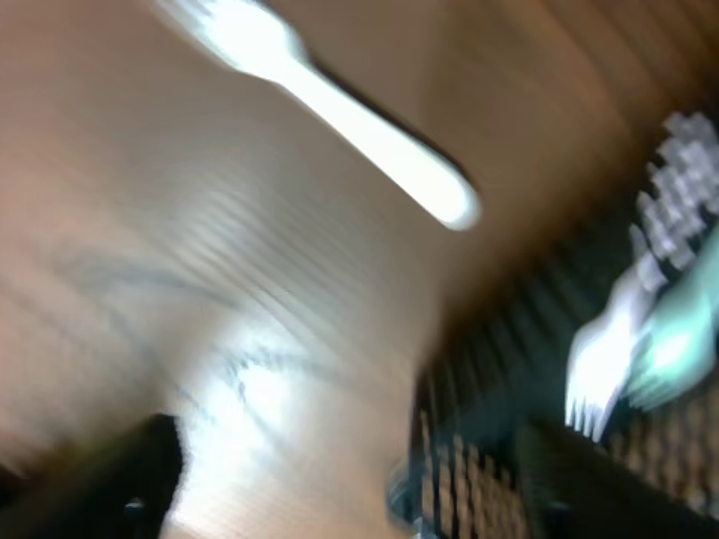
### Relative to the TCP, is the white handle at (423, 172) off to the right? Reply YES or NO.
YES

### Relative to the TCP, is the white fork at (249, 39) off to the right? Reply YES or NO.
NO

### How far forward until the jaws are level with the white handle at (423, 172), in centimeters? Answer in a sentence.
For the fingertips to be even with the white handle at (423, 172), the arm must advance 15.9 cm.

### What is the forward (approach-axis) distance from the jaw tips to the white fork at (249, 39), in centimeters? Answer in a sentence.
The approach depth from the fingertips to the white fork at (249, 39) is about 16.7 cm.

